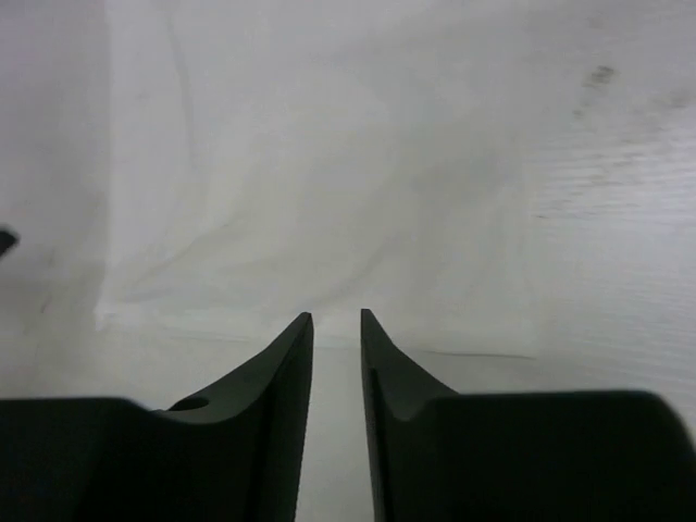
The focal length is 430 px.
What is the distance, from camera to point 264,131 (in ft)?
0.936

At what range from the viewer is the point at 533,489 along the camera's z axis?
29 mm

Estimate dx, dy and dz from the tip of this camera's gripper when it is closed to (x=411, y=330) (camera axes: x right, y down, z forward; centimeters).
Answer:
(3.8, 1.6, 8.2)

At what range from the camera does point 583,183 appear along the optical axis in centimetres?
19.5

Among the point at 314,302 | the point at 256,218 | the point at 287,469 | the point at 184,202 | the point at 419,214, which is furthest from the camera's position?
the point at 184,202

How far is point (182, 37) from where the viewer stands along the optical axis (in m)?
0.331

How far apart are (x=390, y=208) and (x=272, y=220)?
8.3 centimetres

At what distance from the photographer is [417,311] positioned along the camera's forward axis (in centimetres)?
23.0

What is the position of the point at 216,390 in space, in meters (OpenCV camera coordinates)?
(-0.026, 0.024, 0.082)

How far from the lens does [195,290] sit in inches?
12.17

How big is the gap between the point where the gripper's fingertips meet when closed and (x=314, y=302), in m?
0.112

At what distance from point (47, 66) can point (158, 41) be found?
0.170 metres

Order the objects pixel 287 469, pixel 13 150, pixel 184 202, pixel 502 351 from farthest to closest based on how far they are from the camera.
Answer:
1. pixel 13 150
2. pixel 184 202
3. pixel 502 351
4. pixel 287 469

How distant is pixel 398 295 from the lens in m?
0.235

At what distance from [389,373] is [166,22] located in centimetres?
36.7

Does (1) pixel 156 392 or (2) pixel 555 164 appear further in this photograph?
(1) pixel 156 392

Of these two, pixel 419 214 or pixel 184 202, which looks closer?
pixel 419 214

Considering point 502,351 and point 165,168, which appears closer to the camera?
point 502,351

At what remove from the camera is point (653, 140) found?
7.21 inches

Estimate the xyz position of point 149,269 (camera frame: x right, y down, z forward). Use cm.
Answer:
(-15.7, 0.3, 33.4)

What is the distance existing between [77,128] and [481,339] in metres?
0.401

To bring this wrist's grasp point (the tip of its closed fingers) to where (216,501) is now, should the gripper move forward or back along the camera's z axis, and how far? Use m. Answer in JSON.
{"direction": "back", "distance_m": 0.088}

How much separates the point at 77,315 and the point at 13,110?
0.833ft

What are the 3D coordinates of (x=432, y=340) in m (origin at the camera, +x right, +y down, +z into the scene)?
(0.043, 0.040, 0.225)

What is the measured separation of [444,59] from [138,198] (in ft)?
0.844

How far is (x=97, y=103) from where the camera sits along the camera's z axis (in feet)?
1.249

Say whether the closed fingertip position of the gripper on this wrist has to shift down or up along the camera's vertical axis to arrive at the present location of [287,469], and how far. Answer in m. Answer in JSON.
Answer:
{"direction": "down", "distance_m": 0.032}
